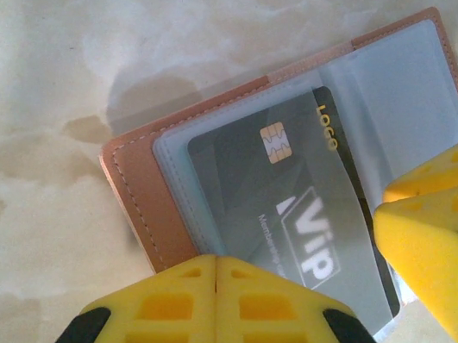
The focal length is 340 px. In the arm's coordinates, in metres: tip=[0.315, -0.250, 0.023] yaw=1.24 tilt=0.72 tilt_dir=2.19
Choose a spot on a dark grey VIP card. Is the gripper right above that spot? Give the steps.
Dark grey VIP card: pixel (279, 192)
Where the gripper would land: (202, 266)
Error right in the image ≈ 0.020 m
Error up in the image ≈ 0.023 m
Image right, in the arm's axes = (cos(yaw), sin(yaw)) = (cos(1.24), sin(1.24)) = (0.325, 0.946)
Image up, in the arm's axes = (-sin(yaw), cos(yaw)) = (-0.946, 0.325)
Move = error right × image right + error up × image up = 0.020 × (0.325, 0.946) + 0.023 × (-0.946, 0.325) = (-0.015, 0.026) m
Goal = tip + move = (0.315, -0.250) + (-0.015, 0.026) = (0.300, -0.224) m
Length of the move = √((-0.015)² + 0.026²) = 0.030 m
Lined up (within 0.02 m)? 0.030 ≥ 0.02, so no
